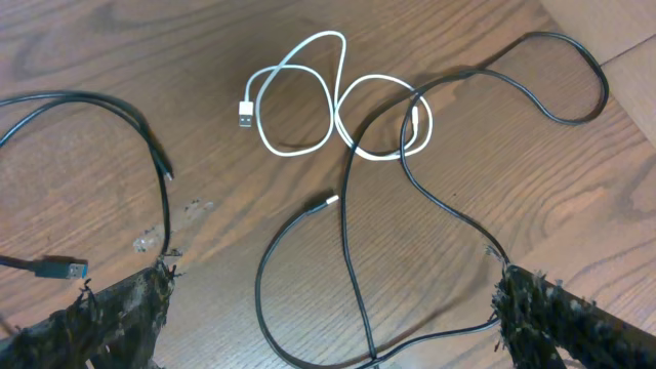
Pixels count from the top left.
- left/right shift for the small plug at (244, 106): 9 cm to the left
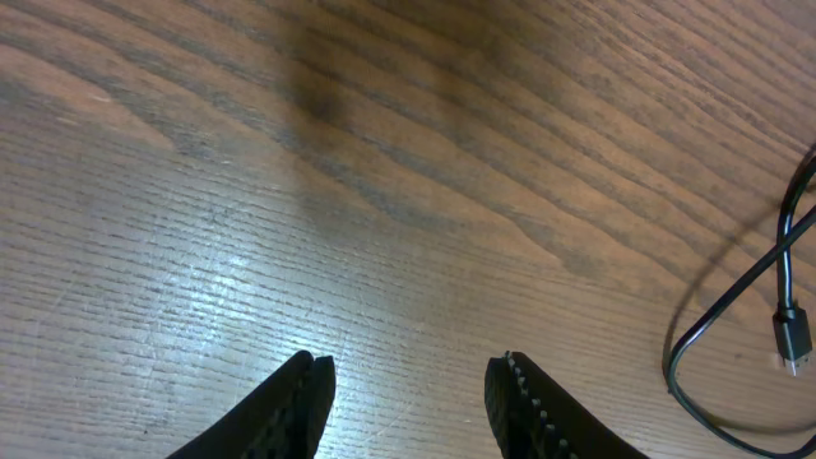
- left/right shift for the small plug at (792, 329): 21 cm to the right
